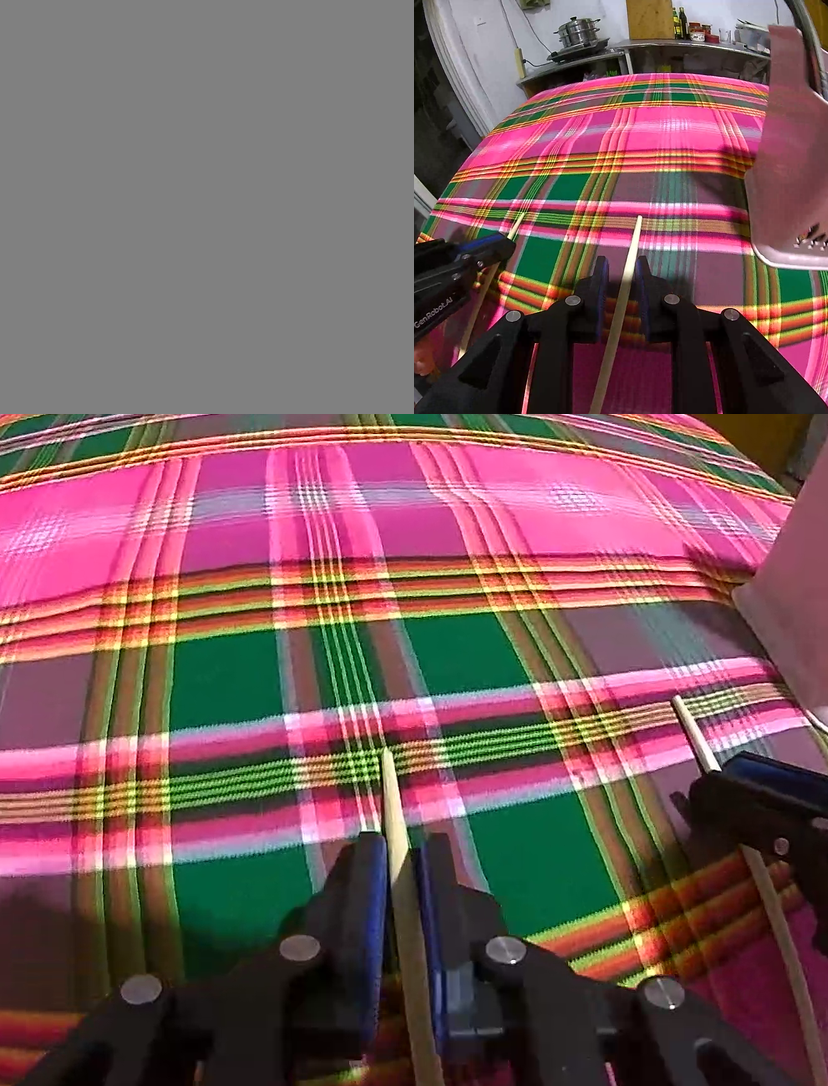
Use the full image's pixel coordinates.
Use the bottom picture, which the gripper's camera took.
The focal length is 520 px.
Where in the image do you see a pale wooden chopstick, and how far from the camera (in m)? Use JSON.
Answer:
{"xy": [392, 793], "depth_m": 0.137}

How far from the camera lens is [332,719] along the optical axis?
0.489 ft

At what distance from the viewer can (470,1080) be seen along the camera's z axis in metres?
0.104

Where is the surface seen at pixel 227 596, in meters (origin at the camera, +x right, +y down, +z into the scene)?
(-0.066, -0.054, 0.168)

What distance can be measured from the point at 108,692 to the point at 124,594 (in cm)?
4.5

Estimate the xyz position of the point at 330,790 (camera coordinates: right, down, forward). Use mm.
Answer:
(-22, 11, 137)

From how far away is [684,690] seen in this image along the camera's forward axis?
0.596 feet

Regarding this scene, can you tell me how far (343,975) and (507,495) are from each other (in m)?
0.234

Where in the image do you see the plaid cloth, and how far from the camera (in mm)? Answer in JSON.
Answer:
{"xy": [248, 534], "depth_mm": 188}

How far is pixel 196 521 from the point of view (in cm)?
18.8

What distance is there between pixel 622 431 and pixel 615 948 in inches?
16.21

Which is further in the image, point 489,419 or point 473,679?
point 489,419

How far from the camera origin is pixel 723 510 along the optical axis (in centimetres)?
29.5

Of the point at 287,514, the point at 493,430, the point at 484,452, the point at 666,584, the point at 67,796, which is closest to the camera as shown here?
the point at 67,796

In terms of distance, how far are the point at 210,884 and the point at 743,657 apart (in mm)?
230

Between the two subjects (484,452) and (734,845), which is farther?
(484,452)

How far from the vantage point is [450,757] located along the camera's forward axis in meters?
0.149

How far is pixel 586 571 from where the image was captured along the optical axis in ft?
0.689

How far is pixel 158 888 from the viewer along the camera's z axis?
4.51 inches
